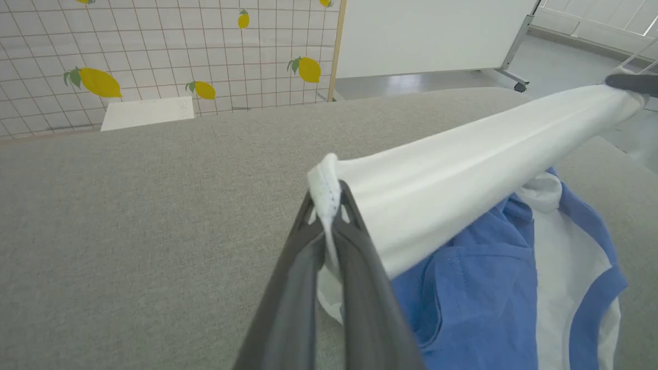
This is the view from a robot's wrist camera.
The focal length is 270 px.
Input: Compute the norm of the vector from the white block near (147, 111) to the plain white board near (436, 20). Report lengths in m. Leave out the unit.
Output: 1.175
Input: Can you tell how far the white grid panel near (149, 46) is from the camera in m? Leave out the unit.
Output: 0.648
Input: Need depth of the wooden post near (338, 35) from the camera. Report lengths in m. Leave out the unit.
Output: 0.833
